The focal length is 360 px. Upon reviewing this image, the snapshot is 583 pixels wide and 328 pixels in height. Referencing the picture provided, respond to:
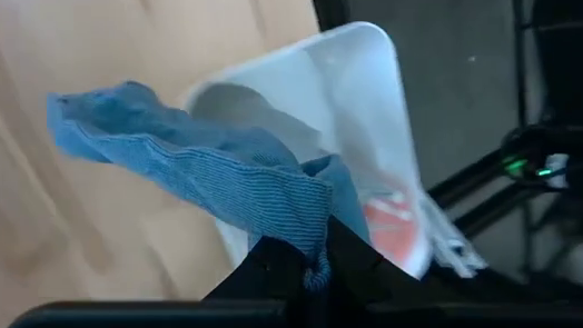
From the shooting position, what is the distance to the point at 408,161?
10.55 inches

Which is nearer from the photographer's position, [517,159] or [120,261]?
[120,261]

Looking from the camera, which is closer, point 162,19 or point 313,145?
point 162,19

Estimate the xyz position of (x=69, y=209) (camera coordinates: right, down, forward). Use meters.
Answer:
(-0.153, 0.031, 0.237)

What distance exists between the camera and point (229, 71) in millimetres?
272

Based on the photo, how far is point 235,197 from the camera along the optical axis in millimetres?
95

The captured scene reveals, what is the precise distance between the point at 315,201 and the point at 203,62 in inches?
8.07

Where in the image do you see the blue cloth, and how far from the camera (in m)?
[215, 168], 0.097 m

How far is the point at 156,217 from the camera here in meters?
0.267

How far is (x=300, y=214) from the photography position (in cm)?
9.0

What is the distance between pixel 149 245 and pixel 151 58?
0.138 metres

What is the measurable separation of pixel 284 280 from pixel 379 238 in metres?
0.239

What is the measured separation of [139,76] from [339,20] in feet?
0.568

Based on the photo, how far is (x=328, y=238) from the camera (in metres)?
0.085

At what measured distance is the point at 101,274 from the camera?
0.835ft

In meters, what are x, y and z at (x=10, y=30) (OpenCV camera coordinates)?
(-0.168, -0.080, 0.206)

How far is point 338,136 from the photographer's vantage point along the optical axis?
1.023 feet
